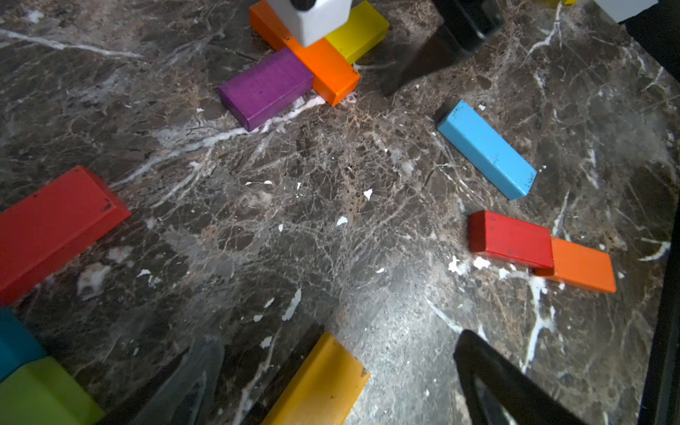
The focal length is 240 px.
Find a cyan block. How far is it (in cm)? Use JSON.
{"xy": [486, 151], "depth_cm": 19.2}
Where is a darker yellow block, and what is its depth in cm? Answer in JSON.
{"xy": [319, 383], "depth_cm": 12.1}
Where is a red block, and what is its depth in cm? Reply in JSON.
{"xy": [509, 239], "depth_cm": 17.4}
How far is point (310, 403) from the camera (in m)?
0.117
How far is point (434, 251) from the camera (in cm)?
17.3
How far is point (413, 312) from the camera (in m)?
0.157
